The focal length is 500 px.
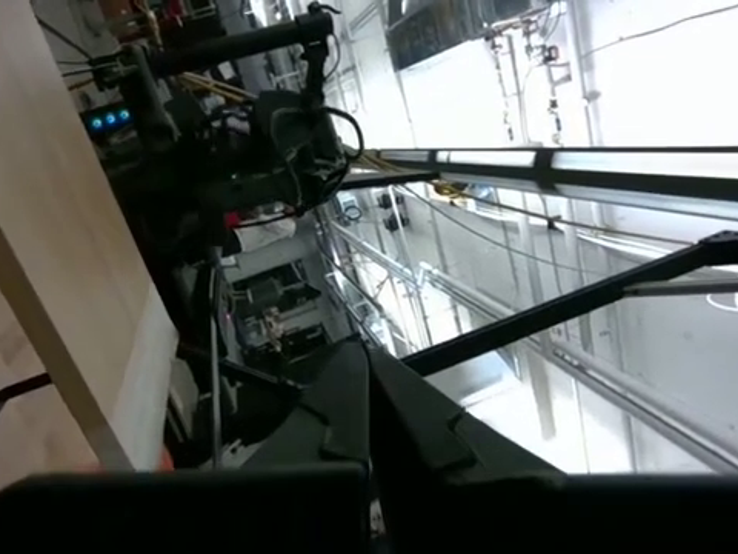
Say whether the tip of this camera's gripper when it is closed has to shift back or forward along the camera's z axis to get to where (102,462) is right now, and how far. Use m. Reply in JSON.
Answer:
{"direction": "forward", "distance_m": 0.105}

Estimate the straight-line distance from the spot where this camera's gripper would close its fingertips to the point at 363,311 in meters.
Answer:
4.27

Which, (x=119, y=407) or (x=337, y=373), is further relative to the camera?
(x=119, y=407)

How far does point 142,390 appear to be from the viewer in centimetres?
27.4

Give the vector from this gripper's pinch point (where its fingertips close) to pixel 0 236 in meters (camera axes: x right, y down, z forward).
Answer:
(-0.141, -0.036, 0.068)

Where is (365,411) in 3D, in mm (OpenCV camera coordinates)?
(-1, 20, 75)

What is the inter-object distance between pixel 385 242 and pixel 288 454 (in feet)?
13.93

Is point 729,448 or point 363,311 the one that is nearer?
point 729,448

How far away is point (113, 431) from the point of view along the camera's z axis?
0.21 m

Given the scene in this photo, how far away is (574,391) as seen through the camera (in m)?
3.60

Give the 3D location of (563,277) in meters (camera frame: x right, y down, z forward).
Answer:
(1.199, 0.006, 3.204)

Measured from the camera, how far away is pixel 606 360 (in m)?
3.21

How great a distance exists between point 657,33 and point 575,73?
1.431ft

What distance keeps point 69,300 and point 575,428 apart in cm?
395.0

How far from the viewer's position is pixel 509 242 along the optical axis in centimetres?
356.6

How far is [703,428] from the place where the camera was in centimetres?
262.5

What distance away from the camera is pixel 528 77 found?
2.84m

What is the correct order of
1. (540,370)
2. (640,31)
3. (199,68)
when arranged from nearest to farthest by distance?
(199,68) < (640,31) < (540,370)

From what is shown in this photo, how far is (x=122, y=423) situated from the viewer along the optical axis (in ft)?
0.74

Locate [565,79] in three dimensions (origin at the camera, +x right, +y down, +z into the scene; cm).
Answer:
(99.3, -100.9, 263.2)

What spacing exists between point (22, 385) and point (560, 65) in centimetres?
283.6

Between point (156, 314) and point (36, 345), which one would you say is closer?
point (36, 345)

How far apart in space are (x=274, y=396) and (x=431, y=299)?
3.57 meters

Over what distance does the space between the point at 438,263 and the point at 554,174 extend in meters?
2.16

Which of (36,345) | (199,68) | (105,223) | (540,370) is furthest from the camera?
(540,370)

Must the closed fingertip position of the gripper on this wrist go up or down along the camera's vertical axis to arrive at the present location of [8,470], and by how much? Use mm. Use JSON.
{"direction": "down", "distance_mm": 130}

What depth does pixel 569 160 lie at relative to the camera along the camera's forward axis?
2.10 m
